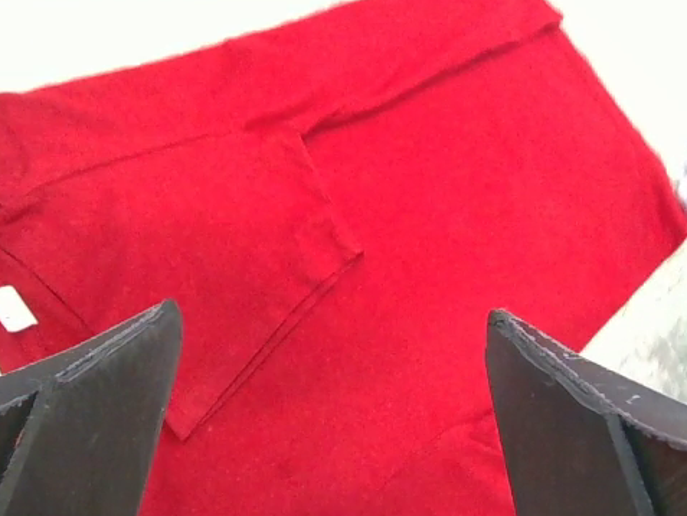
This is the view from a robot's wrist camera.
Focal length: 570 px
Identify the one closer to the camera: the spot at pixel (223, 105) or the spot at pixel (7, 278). the spot at pixel (7, 278)
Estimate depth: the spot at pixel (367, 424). 15.3 inches
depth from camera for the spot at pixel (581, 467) 3.4 inches
